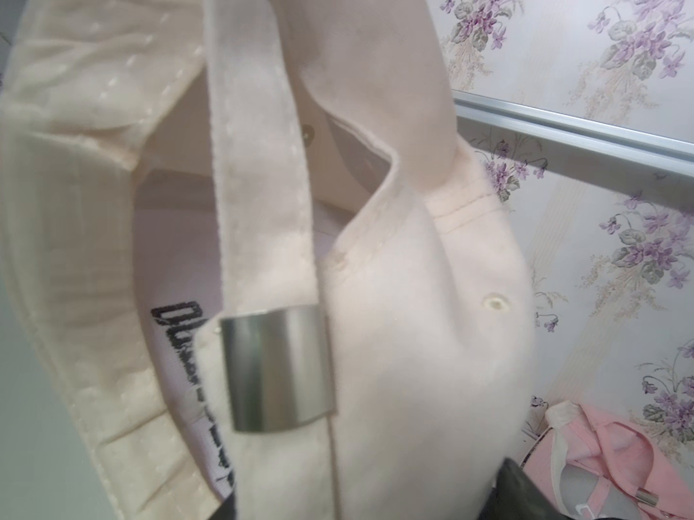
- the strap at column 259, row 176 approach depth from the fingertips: 1.1cm
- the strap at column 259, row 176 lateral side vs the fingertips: left
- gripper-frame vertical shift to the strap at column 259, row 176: 7.7cm up
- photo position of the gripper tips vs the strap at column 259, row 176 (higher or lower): lower
